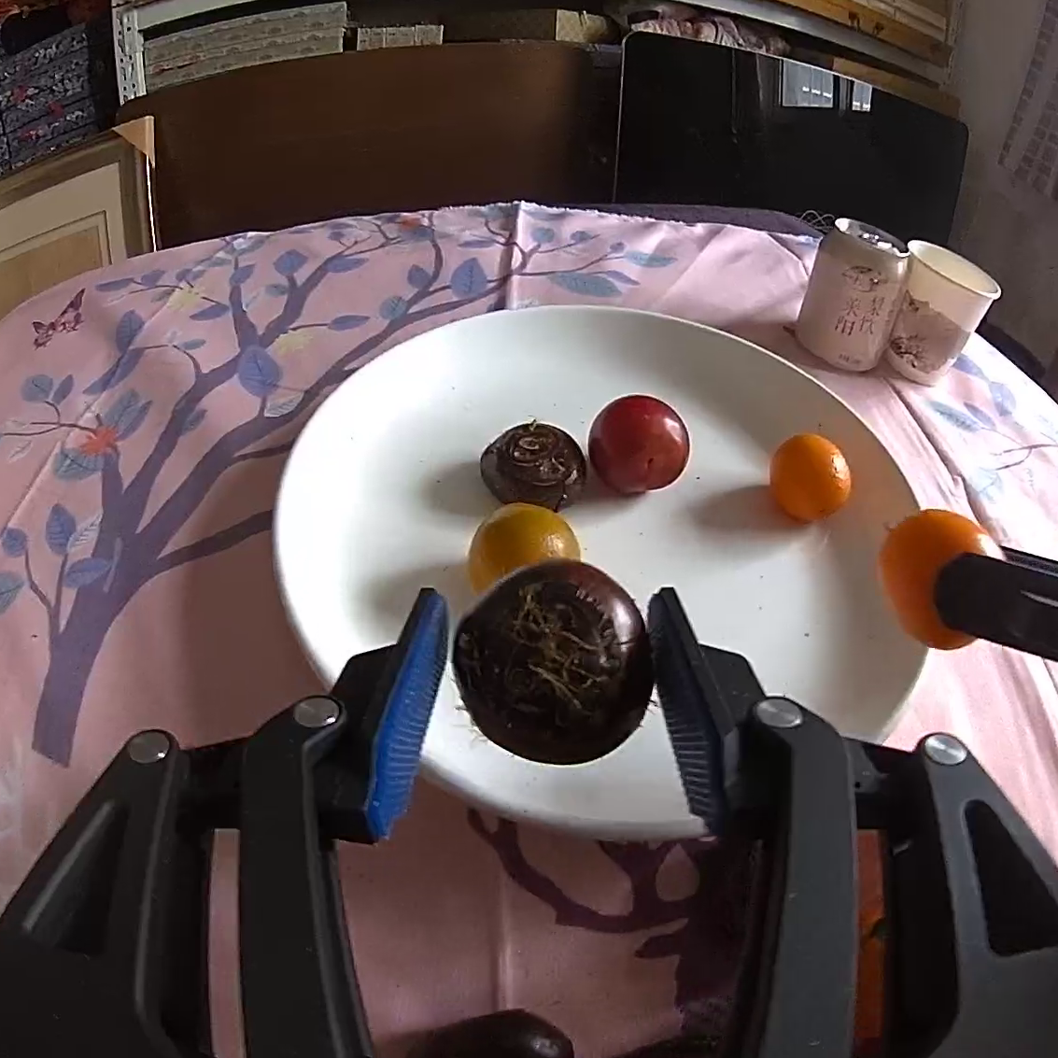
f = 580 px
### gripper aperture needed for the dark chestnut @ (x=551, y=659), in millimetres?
37 millimetres

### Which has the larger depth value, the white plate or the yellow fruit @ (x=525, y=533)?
The white plate

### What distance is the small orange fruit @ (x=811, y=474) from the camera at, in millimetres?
217 millimetres

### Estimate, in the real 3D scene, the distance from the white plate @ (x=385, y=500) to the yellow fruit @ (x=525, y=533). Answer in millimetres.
75 millimetres

